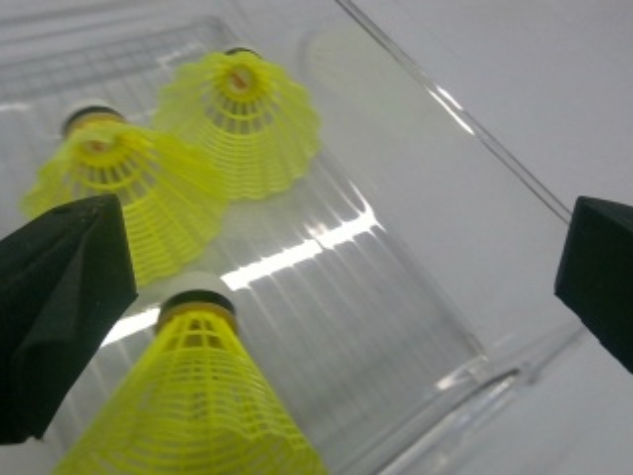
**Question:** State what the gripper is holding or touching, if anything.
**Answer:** Nothing.

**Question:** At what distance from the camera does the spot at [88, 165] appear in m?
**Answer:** Roughly 0.162 metres.

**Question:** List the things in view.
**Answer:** Three yellow shuttlecocks, a clear plastic container, a pale surface and two dark gripper fingers are in view.

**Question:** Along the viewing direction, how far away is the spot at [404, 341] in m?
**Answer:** Roughly 0.176 metres.

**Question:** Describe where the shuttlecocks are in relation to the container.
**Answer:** The shuttlecocks are inside the clear plastic container.

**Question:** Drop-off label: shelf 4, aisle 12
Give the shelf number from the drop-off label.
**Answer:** Shelf 4

